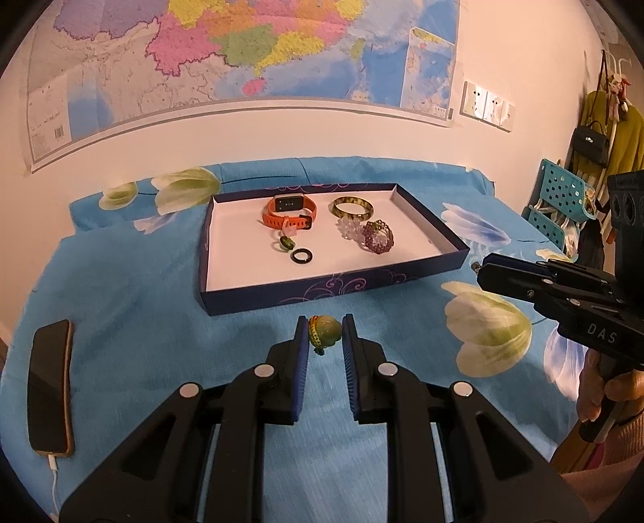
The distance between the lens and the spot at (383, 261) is 28 cm.
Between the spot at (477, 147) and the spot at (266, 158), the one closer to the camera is the spot at (266, 158).
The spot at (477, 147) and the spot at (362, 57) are 40 cm apart.
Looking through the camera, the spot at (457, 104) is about 43 cm away.
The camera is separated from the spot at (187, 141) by 33 cm.
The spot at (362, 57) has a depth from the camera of 32 cm.
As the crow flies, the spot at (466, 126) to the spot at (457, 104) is 7 cm.
